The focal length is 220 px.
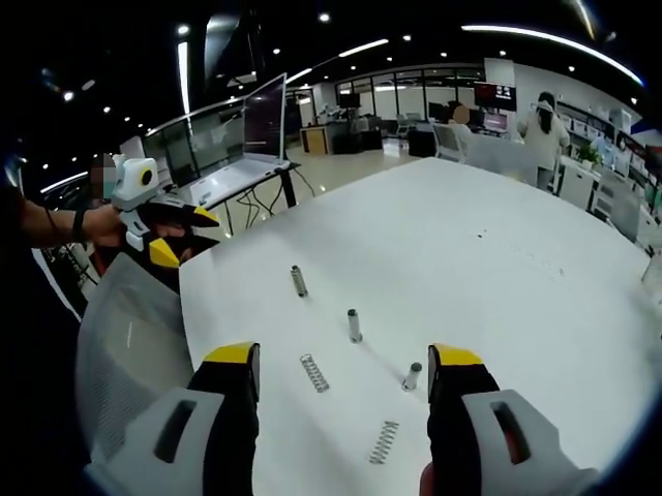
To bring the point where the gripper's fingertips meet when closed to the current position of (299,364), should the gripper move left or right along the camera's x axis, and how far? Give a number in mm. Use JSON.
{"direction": "left", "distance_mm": 55}

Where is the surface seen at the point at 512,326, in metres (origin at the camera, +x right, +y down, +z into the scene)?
(0.253, 0.108, 0.233)

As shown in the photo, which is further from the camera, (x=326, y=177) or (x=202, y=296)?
(x=326, y=177)

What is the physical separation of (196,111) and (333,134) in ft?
12.697

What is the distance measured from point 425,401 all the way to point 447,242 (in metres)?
0.320

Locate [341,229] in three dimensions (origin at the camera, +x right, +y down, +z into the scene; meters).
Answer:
(0.005, -0.053, 0.505)

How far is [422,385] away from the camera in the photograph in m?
0.205

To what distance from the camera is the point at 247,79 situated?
370.8 centimetres

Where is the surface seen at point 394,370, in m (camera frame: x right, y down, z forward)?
(0.066, 0.141, 0.230)

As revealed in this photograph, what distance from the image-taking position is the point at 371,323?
291 millimetres

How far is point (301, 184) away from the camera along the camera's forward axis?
10.684 ft

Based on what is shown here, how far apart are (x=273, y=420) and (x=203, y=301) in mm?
279

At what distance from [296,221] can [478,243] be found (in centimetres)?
44.8

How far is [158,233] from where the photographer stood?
254 millimetres

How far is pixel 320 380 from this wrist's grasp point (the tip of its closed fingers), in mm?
142

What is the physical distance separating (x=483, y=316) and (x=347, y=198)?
501mm

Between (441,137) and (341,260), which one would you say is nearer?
(341,260)

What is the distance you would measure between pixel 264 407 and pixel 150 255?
227 mm

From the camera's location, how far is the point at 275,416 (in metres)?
0.194

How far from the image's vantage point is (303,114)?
16.469 feet

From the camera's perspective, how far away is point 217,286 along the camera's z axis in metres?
0.396

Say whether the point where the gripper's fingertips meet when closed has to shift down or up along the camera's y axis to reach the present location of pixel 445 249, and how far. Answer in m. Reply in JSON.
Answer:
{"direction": "up", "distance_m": 0.068}

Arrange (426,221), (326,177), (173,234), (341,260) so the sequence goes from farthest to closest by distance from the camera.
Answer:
1. (326,177)
2. (426,221)
3. (341,260)
4. (173,234)

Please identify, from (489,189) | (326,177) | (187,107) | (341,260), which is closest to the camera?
(341,260)

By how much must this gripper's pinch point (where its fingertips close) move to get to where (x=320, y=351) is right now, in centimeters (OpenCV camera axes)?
(-2.9, 6.8, 13.9)

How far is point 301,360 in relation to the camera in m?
0.257

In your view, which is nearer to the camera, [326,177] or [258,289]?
[258,289]
